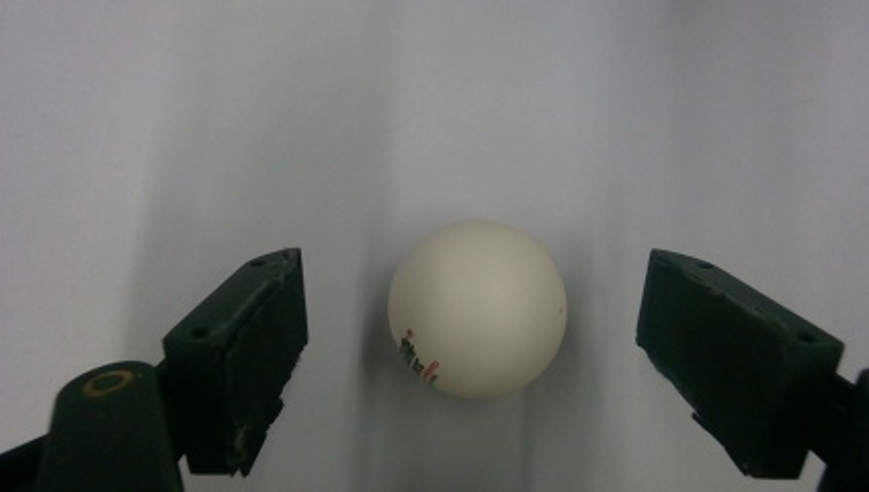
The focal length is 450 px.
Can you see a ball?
yes

